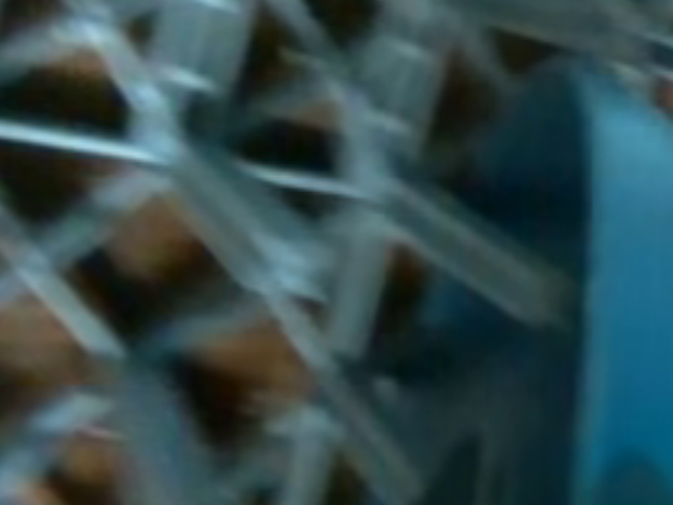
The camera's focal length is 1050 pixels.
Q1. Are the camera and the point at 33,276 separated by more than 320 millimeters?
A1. No.

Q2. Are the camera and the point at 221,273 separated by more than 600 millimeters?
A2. No.

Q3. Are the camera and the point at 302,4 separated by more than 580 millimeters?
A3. No.

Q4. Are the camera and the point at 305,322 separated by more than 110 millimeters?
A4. Yes.

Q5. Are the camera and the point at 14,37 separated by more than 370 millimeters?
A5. No.

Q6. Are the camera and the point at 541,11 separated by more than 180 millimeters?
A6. Yes.

